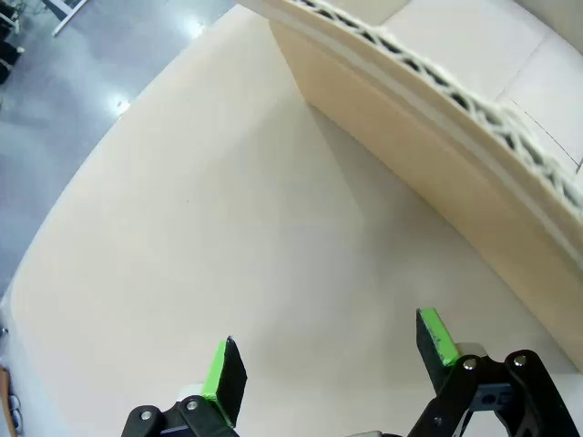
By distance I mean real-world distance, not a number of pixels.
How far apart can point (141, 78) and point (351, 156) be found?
5.183ft

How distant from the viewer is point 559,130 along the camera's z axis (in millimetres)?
211

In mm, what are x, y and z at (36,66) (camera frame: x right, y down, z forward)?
(-1936, -1192, 1778)

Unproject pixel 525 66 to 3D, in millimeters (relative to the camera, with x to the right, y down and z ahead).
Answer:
(216, -143, 224)

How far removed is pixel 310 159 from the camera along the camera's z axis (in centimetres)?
26.0

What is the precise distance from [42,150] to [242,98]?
6.491 feet

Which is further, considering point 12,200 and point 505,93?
point 12,200

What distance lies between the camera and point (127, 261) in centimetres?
29.0

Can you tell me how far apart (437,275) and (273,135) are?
0.172 metres

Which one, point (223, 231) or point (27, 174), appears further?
point (27, 174)

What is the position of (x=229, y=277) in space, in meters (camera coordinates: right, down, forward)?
(-0.050, 0.044, 0.264)

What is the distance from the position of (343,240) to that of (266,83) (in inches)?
6.10

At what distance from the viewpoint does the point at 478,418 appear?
0.201 meters

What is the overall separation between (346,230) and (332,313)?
0.063m

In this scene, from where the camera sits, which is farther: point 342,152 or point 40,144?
point 40,144

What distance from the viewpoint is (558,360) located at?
0.621ft

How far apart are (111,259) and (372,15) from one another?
33.3cm

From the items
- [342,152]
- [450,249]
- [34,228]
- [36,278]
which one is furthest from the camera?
[34,228]

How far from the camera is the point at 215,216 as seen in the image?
0.273 m

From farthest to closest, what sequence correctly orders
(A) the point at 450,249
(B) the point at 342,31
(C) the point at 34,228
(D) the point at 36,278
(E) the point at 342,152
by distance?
(C) the point at 34,228
(D) the point at 36,278
(E) the point at 342,152
(A) the point at 450,249
(B) the point at 342,31

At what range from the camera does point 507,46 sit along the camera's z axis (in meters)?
0.230

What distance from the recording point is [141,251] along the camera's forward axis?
0.287 m

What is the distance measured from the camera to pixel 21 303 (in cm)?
33.3
